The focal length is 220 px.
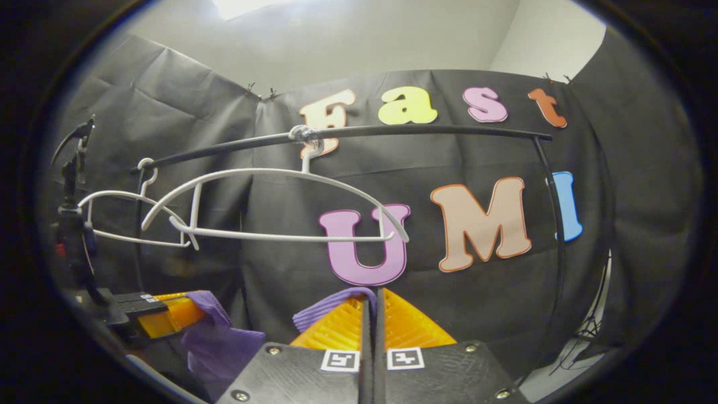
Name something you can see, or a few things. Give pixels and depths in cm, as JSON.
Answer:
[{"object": "rail", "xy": [411, 130], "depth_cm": 32.6}]

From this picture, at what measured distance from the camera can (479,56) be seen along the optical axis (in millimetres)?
1511

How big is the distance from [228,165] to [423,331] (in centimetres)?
84.6

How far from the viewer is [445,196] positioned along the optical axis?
2.100ft

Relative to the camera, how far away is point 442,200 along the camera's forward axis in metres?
0.640

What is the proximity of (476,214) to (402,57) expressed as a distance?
1904 millimetres

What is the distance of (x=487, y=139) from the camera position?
2.187 feet

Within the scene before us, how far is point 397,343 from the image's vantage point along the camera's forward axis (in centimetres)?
7.7

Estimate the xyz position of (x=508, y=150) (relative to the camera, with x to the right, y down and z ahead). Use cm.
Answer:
(55.2, -21.8, 63.5)

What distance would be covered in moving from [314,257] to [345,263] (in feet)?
0.364

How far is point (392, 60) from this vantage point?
162.2 centimetres

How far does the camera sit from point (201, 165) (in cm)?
62.2

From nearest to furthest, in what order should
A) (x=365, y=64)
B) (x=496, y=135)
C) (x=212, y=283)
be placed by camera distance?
(x=496, y=135) → (x=212, y=283) → (x=365, y=64)

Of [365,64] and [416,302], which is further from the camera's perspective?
[365,64]

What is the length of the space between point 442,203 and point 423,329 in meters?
0.603

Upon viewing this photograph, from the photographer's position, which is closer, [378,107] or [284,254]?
[284,254]

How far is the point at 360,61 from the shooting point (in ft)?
5.291

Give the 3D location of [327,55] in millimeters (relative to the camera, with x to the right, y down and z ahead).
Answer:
(-312, -1489, 1485)
